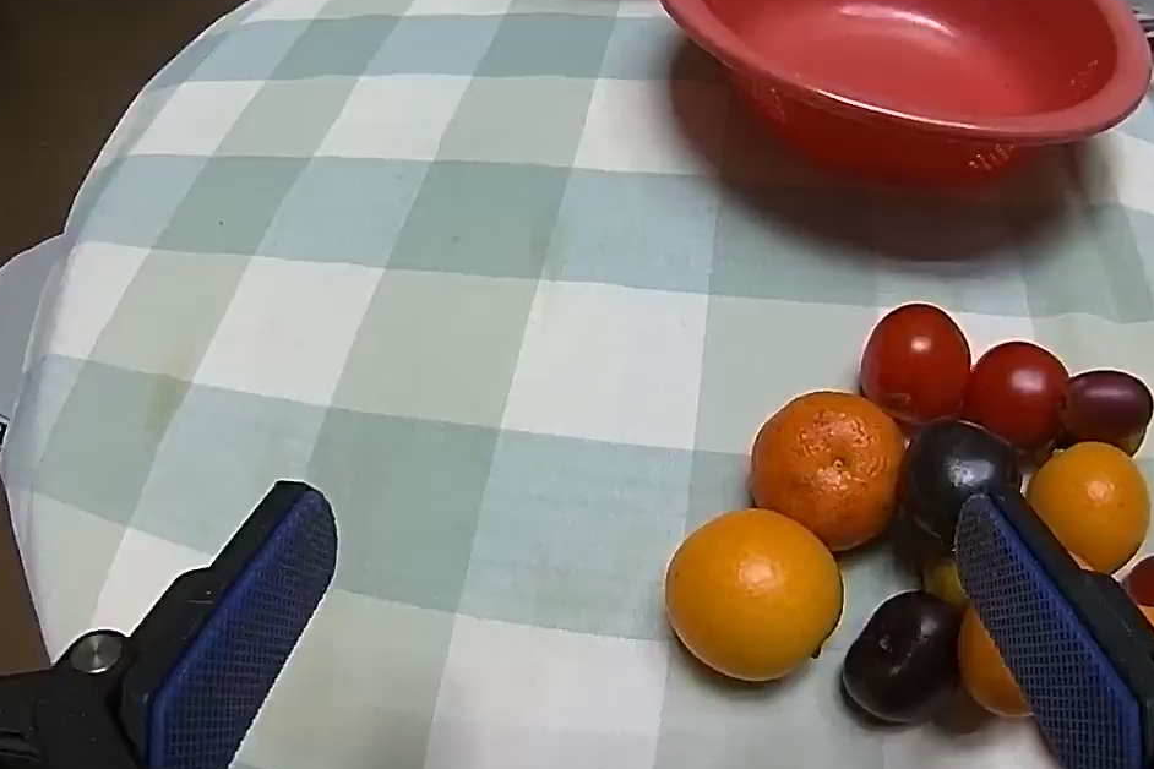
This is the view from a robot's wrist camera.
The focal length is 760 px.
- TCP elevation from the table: 6.0 centimeters
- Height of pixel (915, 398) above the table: 1.7 centimeters
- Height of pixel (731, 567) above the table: 3.3 centimeters
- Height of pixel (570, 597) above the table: 0.0 centimeters
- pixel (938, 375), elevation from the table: 2.2 centimeters
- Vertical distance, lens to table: 18.4 centimeters
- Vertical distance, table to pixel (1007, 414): 1.9 centimeters
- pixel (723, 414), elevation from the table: 0.0 centimeters
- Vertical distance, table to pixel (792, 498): 2.3 centimeters
